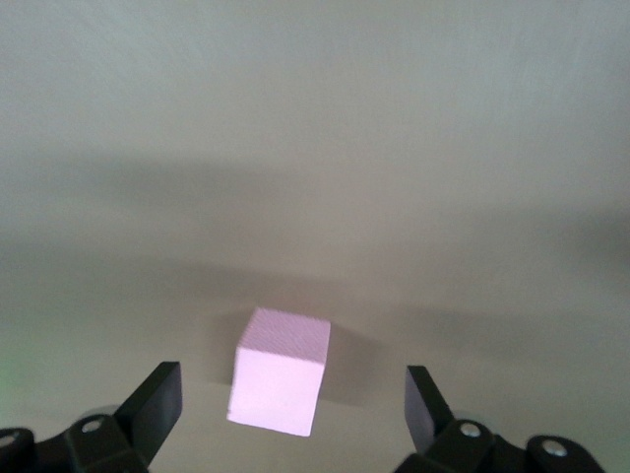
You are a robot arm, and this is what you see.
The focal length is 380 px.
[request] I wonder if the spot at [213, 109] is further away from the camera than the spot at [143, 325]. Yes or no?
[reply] No
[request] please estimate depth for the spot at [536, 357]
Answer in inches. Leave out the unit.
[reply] 11.6
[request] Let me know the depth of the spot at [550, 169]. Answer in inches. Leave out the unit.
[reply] 9.8
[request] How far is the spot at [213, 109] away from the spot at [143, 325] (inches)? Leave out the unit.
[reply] 7.3
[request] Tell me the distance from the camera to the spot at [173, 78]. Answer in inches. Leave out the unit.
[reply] 10.0
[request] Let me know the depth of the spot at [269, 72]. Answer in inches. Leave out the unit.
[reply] 9.7
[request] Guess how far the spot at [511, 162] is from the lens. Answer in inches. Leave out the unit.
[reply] 9.9
